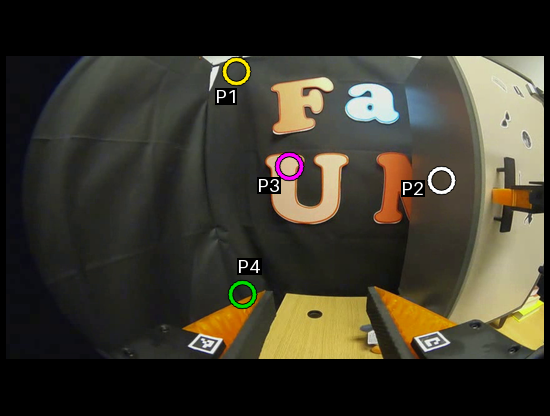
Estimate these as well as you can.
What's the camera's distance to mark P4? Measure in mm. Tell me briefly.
861 millimetres or so.
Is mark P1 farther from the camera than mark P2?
Yes
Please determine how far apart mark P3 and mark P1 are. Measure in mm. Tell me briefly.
About 687 millimetres apart.
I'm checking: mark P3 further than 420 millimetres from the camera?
Yes
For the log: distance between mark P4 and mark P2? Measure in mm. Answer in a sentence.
I'd say 918 millimetres.
